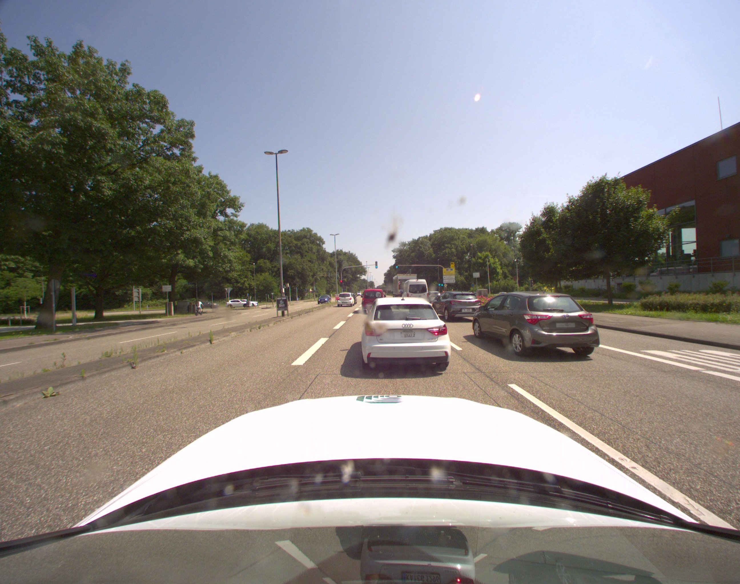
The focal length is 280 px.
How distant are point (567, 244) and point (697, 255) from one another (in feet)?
45.7

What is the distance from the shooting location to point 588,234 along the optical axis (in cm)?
1707

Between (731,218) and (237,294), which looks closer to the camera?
(731,218)

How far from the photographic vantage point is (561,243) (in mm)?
17663

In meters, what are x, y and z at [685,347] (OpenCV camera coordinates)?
(8.20, 1.48, 7.30)

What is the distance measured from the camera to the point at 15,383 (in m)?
4.56

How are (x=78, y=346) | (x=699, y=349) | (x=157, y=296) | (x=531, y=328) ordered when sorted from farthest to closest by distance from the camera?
(x=157, y=296) > (x=78, y=346) > (x=699, y=349) > (x=531, y=328)

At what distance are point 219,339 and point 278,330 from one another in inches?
113

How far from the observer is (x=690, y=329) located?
356 inches

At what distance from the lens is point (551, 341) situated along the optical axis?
5.90m

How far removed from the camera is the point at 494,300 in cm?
820

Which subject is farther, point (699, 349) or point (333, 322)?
point (333, 322)

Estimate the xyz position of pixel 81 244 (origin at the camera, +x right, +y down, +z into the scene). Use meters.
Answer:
(-16.52, -2.57, 15.58)

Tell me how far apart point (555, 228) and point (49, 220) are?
34.6 meters

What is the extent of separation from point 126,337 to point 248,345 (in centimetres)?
974

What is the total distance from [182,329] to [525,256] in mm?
25953

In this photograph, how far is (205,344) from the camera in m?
8.23

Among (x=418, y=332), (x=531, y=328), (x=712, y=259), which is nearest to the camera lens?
(x=418, y=332)

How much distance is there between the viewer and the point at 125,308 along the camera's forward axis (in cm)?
6536

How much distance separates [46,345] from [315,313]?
42.4 ft

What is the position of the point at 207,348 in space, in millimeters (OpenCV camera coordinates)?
(-4724, 1600, 7790)

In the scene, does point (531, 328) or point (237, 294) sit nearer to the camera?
point (531, 328)

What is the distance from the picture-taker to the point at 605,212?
656 inches
